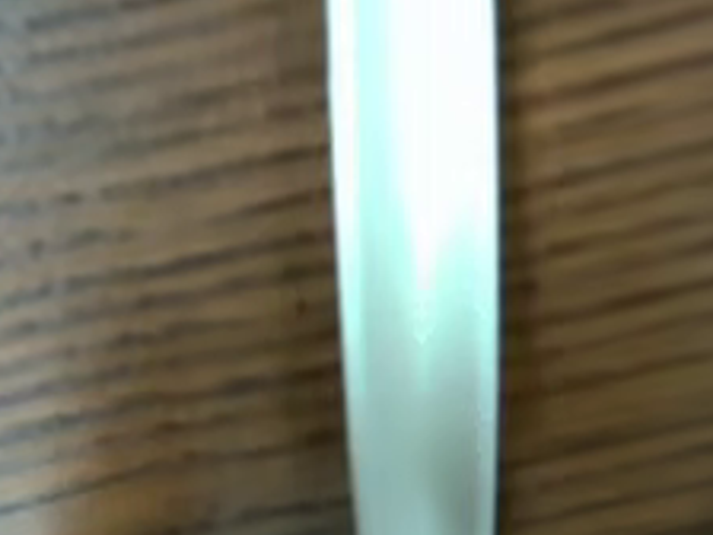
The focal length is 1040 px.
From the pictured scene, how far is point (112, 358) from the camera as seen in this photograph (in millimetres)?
80

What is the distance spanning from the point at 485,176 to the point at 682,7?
0.66 inches

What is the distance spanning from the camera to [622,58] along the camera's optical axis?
0.232 ft

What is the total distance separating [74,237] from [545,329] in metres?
0.036

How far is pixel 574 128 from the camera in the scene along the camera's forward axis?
73mm

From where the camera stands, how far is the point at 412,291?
0.245 feet

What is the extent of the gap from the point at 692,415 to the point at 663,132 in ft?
0.077

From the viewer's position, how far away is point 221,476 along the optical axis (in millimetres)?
84

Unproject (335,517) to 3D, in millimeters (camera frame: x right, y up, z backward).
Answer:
(-2, -21, -85)

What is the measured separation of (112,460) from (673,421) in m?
0.045

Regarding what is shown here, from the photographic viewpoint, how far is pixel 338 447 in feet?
0.271

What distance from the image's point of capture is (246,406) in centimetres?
8.1

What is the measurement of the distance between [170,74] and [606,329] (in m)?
0.037

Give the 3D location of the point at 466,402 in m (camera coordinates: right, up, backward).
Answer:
(0.008, -0.010, -0.078)

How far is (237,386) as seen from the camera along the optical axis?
8.1 centimetres

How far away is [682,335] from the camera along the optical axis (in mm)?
79

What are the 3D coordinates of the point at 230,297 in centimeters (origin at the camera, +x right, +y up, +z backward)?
(-0.9, -0.2, -7.8)
